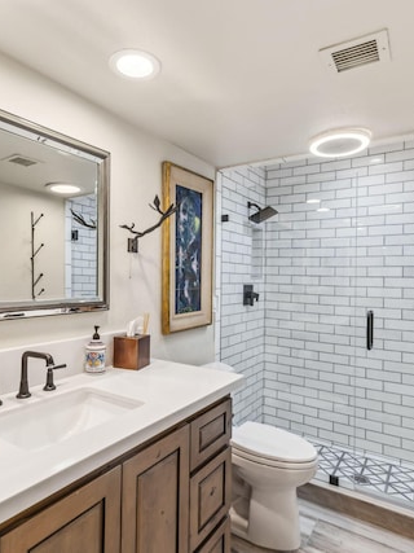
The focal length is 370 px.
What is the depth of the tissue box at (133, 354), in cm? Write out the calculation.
Edge pixels: (112, 352), (150, 352)
Real size ≈ 17.5 cm
Apparent size = 150 − 112 = 38 px
Distance from the camera = focal length × real size ÷ apparent size = 370 × 17.5 ÷ 38 = 170.4 cm
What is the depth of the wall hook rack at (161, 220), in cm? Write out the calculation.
Edge pixels: (174, 203), (128, 252)
Real size ≈ 35.4 cm
Apparent size = √((174 − 128)² + (252 − 203)²) = 67 px
Distance from the camera = focal length × real size ÷ apparent size = 370 × 35.4 ÷ 67 = 195.5 cm
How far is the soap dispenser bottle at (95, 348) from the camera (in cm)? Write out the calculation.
Edge pixels: (95, 324), (95, 373)
Real size ≈ 21.0 cm
Apparent size = 373 − 324 = 49 px
Distance from the camera = focal length × real size ÷ apparent size = 370 × 21.0 ÷ 49 = 158.6 cm
